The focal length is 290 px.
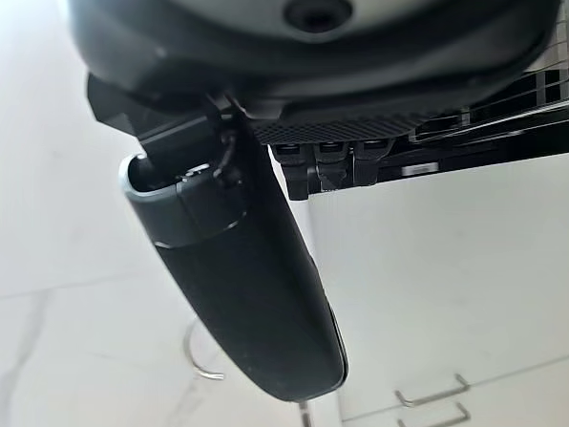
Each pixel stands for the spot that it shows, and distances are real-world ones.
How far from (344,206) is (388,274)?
0.475ft

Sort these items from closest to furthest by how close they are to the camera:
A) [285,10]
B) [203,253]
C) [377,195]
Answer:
[285,10] < [203,253] < [377,195]

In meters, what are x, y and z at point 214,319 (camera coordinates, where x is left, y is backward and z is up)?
(0.019, -0.077, -0.028)

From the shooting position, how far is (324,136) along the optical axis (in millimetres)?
79

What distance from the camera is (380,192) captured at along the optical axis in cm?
48.4

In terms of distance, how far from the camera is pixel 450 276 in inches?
20.01

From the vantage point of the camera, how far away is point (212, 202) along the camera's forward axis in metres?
0.064

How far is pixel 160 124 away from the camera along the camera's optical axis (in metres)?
0.061

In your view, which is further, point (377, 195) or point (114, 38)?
point (377, 195)

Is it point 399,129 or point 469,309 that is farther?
point 469,309

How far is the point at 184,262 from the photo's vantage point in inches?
2.75

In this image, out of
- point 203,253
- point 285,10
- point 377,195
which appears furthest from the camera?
point 377,195

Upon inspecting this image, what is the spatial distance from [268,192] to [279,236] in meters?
0.012

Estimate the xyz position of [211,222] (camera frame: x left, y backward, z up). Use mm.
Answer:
(17, -66, -2)

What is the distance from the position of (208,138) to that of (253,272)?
3.3 centimetres

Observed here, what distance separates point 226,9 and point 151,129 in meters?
0.028

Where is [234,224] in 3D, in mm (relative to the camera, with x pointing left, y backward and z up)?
(12, -67, -2)

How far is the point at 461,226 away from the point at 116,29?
0.569 m

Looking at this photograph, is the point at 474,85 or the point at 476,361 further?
the point at 476,361

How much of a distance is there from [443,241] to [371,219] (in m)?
0.139

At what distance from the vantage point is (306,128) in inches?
2.87

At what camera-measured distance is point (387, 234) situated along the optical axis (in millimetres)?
489

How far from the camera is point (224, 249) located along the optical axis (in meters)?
0.069
